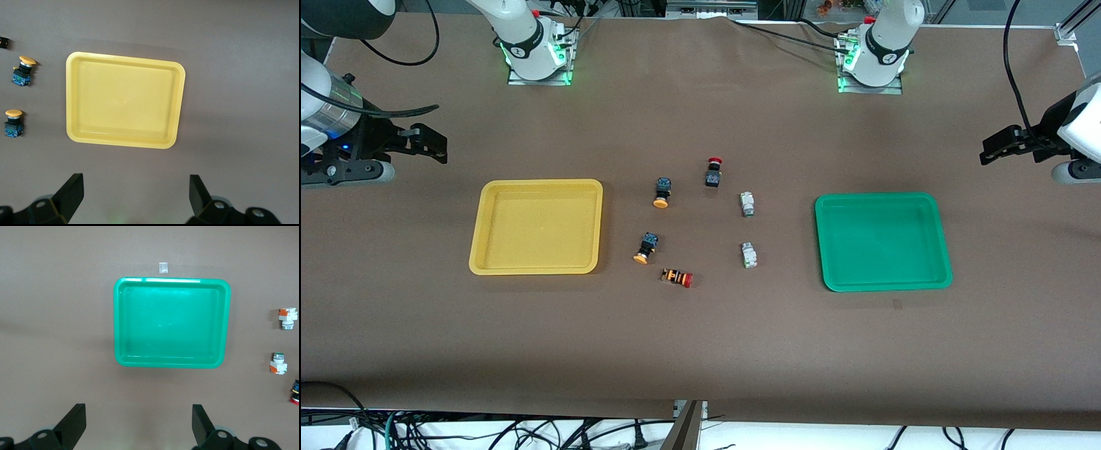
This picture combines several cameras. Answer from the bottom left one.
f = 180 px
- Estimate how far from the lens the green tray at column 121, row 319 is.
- around 546 mm
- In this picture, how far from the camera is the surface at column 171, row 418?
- around 634 mm
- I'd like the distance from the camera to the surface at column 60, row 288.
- around 539 mm
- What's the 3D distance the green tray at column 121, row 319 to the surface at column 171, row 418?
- around 384 mm
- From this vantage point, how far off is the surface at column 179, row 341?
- around 577 mm
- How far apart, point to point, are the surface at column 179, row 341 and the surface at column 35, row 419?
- around 584 mm
